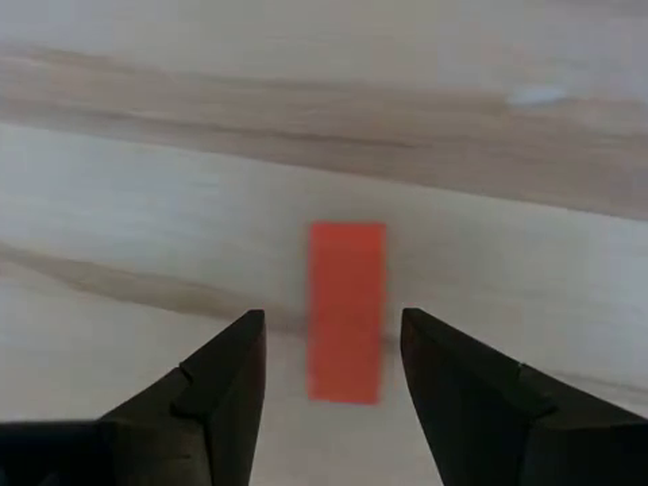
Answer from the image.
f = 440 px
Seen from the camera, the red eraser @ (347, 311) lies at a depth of 13 cm.
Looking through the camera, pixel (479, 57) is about 11 cm away.
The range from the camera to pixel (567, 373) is 12 cm.
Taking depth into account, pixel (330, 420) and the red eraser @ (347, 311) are 4 cm apart.
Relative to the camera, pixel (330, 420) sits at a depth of 13 cm.
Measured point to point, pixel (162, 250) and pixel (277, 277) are 4 cm apart.
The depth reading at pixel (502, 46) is 11 cm.
